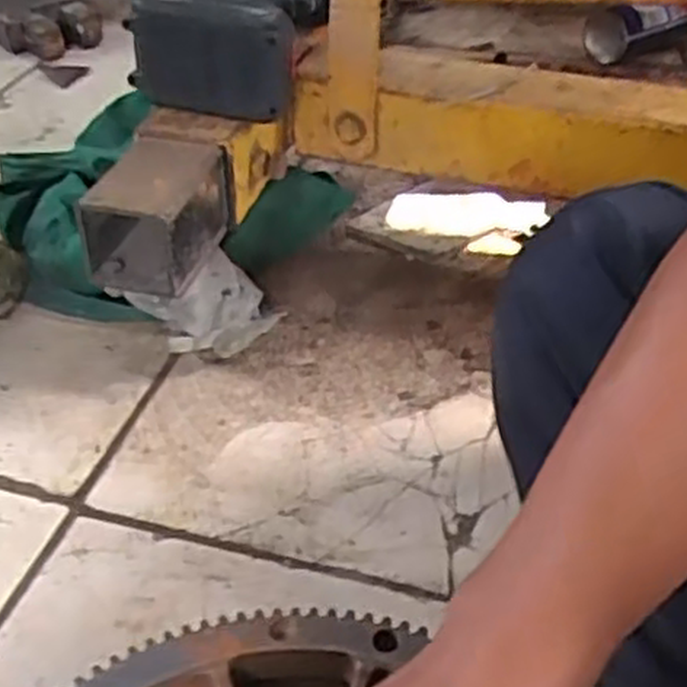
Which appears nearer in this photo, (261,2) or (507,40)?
(261,2)

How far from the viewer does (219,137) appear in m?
0.62

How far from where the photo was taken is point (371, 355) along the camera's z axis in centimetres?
70.6

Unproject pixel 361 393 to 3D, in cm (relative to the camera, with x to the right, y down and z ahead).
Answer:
(1.3, 3.6, 67.4)

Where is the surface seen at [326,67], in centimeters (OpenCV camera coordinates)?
(-1.3, -20.9, 69.5)

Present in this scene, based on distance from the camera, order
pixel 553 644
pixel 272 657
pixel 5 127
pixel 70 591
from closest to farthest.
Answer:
1. pixel 553 644
2. pixel 272 657
3. pixel 70 591
4. pixel 5 127

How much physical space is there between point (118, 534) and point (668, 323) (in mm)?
355

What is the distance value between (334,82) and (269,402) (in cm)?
24.5

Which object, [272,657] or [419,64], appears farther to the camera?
[419,64]

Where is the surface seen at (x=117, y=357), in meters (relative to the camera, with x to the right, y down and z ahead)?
(-0.171, 0.010, 0.698)

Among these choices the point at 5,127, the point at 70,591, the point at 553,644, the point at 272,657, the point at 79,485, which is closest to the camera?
the point at 553,644

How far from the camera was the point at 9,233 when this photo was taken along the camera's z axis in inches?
32.02

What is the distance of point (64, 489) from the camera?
602 millimetres

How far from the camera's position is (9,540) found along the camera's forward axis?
22.11 inches

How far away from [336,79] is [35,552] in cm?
39.6

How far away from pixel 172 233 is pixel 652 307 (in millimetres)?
301

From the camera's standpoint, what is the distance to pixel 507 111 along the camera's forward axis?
0.66 m

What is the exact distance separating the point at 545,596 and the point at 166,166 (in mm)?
394

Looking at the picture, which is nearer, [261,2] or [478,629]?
[478,629]

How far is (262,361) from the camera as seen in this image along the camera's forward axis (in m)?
0.70

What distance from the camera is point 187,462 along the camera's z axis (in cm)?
61.9

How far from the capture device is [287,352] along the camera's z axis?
0.71 metres

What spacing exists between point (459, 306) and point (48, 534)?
36.4cm
